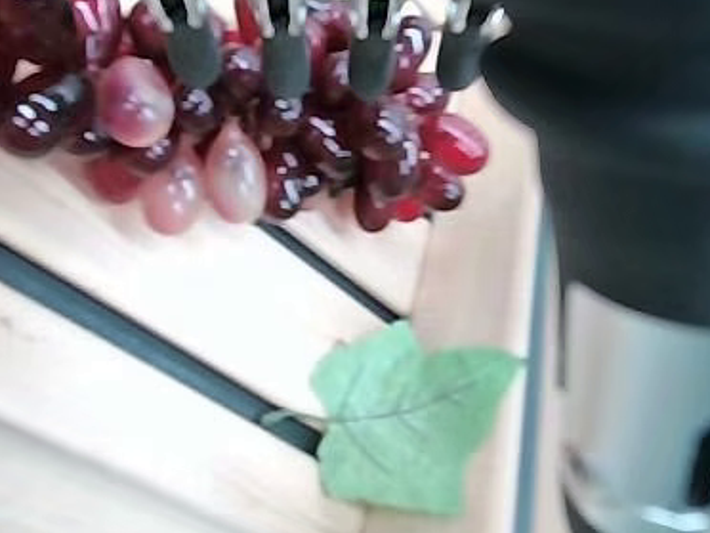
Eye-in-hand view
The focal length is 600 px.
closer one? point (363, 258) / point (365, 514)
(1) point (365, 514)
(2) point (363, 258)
1
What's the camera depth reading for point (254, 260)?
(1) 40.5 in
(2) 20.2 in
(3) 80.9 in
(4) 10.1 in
4
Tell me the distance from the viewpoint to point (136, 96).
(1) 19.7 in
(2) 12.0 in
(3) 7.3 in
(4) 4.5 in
3
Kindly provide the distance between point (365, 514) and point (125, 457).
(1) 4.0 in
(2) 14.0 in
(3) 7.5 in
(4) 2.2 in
1
